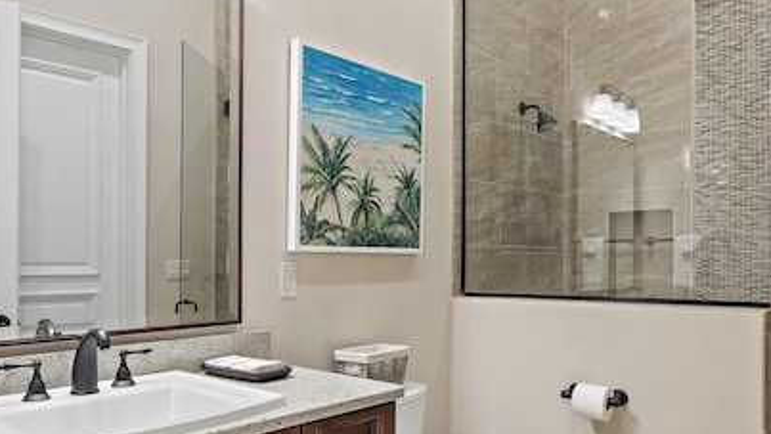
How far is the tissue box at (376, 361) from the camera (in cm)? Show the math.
Edges: (333, 353), (407, 365)
Physical size ≈ 25.2 cm
Apparent size = sqrt((407 - 333)^2 + (365 - 353)^2) = 75 px
Focal length ≈ 660 px
Depth = focal length * physical size / apparent size = 660 * 25.2 / 75 = 221.8 cm
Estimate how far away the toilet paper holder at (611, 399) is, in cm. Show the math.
Edges: (559, 391), (628, 401)
Physical size ≈ 23.9 cm
Apparent size = sqrt((628 - 559)^2 + (401 - 391)^2) = 70 px
Depth = focal length * physical size / apparent size = 660 * 23.9 / 70 = 225.3 cm
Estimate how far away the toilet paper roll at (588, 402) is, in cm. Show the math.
Edges: (572, 409), (612, 409)
Physical size ≈ 14.1 cm
Apparent size = 612 - 572 = 40 px
Depth = focal length * physical size / apparent size = 660 * 14.1 / 40 = 232.7 cm
